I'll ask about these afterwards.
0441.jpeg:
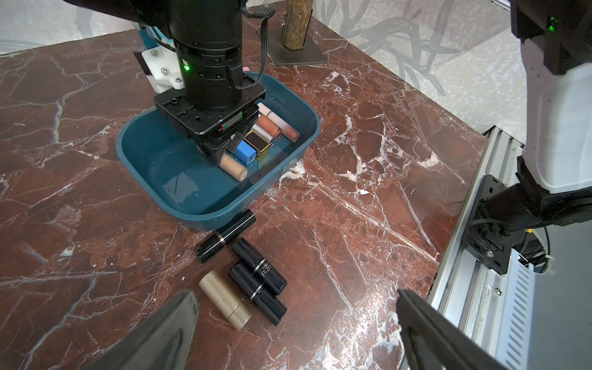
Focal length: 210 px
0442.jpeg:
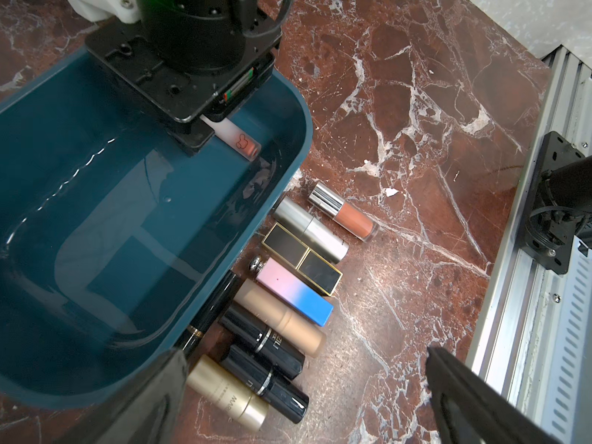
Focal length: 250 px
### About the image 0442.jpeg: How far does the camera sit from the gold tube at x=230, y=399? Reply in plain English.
The gold tube at x=230, y=399 lies at roughly 7.2 in from the camera.

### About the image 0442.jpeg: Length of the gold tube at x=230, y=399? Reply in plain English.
The estimated length of the gold tube at x=230, y=399 is 2.5 in.

